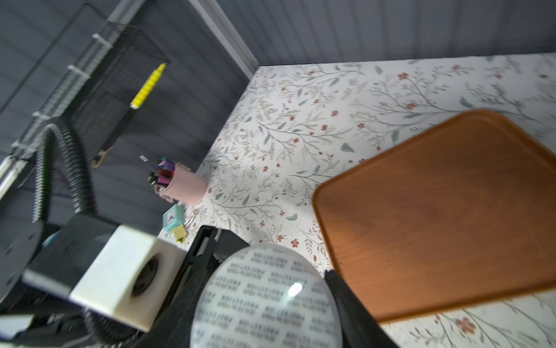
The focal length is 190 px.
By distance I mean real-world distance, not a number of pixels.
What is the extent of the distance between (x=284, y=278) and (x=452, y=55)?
1.670 ft

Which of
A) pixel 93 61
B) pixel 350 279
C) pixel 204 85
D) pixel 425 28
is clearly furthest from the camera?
pixel 204 85

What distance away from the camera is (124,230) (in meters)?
0.088

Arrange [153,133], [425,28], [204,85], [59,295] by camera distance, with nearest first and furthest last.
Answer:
[59,295] → [425,28] → [153,133] → [204,85]

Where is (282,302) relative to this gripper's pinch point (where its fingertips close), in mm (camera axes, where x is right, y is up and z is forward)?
(4, 10, -31)

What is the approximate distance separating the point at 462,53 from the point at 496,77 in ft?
0.255

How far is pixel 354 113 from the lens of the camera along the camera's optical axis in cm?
42.9

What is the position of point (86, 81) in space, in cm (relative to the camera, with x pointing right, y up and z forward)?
(-44.3, 20.2, 47.0)

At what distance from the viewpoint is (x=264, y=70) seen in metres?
0.711

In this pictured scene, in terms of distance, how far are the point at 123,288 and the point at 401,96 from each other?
1.564ft

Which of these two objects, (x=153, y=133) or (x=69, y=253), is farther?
(x=153, y=133)

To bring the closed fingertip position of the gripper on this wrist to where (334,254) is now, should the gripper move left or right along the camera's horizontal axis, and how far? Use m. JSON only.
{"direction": "right", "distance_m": 0.112}

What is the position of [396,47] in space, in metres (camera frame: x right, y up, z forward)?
(0.271, 0.244, 0.413)

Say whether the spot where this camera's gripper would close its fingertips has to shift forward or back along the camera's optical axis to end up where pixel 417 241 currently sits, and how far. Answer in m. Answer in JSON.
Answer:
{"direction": "forward", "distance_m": 0.186}

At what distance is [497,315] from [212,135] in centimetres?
77.0

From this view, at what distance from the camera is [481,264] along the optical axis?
240 mm

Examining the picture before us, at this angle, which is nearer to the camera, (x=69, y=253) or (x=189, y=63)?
(x=69, y=253)

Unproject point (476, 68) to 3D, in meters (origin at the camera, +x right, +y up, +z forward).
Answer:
(0.352, 0.162, 0.330)

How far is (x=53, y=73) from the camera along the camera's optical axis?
1.431ft

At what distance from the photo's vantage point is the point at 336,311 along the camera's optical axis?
63 mm

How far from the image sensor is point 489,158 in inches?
10.75

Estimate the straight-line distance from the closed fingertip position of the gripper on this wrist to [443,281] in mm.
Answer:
287

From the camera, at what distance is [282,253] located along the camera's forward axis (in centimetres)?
7.5

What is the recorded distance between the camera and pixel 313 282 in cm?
6.8

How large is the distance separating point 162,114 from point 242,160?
0.298 m

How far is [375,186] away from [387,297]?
15.8 centimetres

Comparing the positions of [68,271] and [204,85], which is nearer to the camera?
[68,271]
